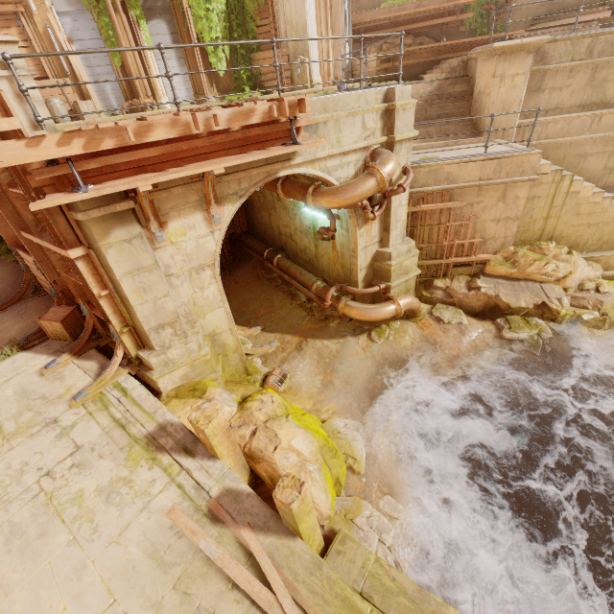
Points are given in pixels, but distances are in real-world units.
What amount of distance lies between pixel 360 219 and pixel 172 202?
4819mm

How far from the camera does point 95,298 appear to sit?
6062 mm

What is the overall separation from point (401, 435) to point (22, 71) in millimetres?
9572

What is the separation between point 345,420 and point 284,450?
215 cm

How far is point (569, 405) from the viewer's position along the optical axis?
7.99 metres

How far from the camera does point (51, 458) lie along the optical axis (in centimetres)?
530

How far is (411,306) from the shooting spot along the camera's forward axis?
9.56 metres

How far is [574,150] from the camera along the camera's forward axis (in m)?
10.8

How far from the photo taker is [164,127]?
14.7ft

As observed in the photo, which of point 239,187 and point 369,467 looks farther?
point 369,467

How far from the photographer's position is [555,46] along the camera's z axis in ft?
30.8

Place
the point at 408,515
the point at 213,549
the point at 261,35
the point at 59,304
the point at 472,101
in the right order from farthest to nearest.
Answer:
the point at 261,35, the point at 472,101, the point at 59,304, the point at 408,515, the point at 213,549

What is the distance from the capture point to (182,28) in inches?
510

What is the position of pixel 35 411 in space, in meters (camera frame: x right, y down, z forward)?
(-5.26, 2.02, 5.95)

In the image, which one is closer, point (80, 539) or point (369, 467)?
point (80, 539)

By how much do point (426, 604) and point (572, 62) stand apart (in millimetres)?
14486

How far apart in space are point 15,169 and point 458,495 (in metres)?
9.94

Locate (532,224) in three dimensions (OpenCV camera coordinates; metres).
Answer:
(7.15, -2.62, 9.71)

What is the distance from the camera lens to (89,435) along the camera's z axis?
561 cm

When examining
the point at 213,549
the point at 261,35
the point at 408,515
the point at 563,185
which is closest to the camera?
the point at 213,549

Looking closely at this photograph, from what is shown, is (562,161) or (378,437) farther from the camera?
(562,161)

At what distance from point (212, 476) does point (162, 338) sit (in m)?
2.95

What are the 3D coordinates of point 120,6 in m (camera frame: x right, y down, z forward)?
(-7.02, -11.31, 11.55)
